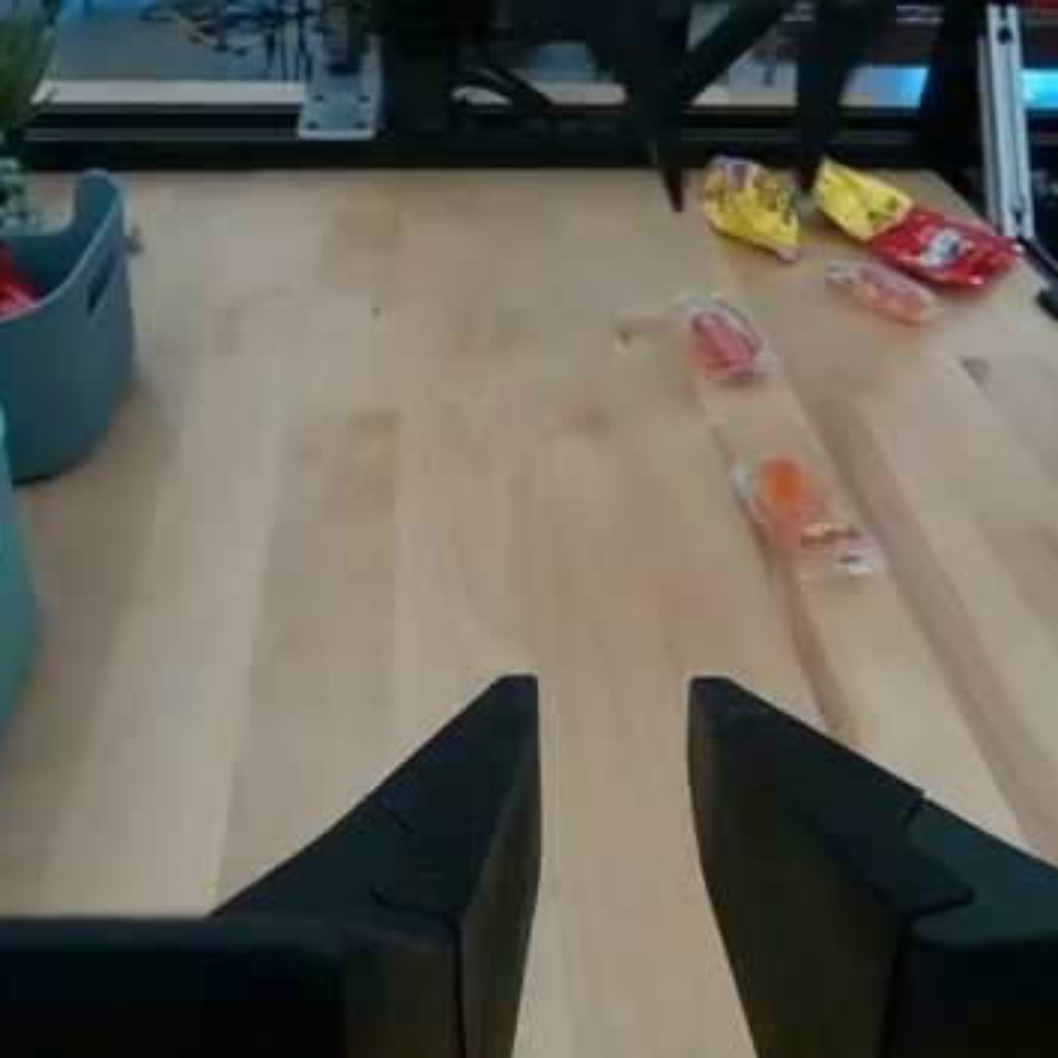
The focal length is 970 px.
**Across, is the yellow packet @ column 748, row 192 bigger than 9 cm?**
no

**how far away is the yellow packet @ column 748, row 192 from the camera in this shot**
about 58.3 cm

